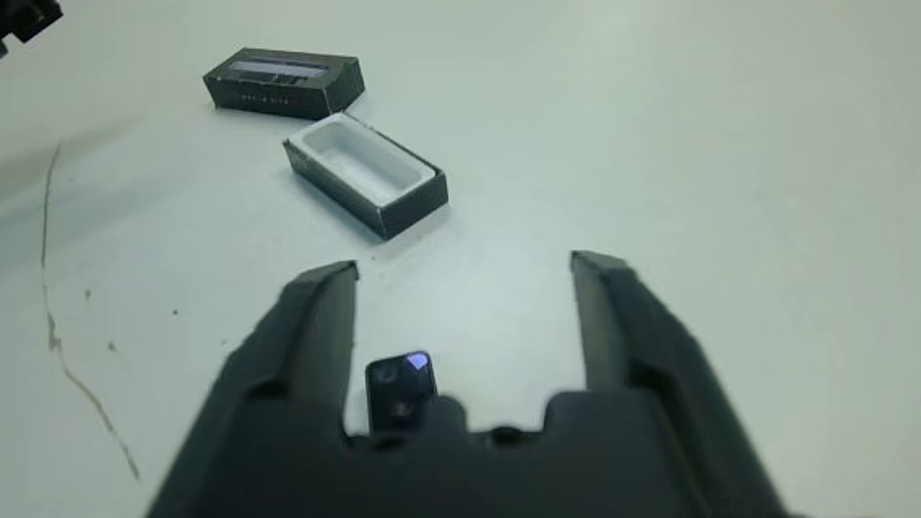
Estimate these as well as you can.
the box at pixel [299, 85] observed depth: 35.6 cm
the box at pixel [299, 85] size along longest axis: 12.6 cm
